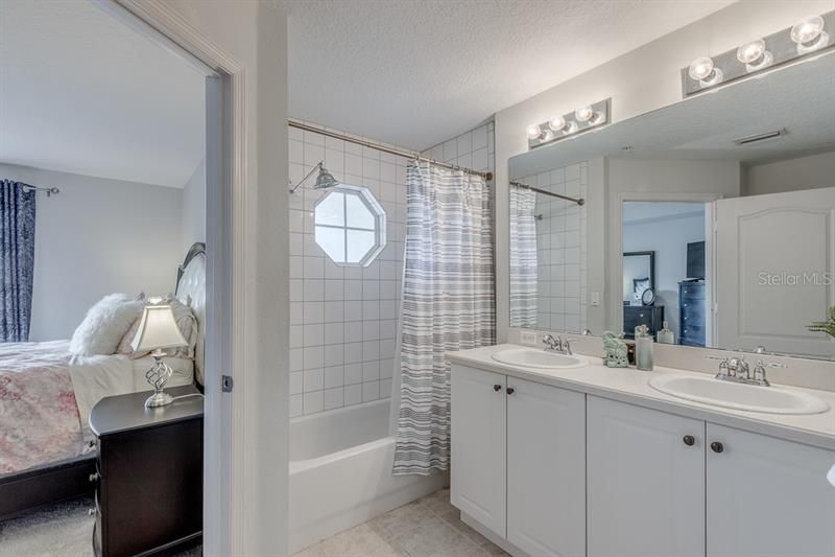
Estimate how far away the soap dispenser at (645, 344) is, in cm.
160.0
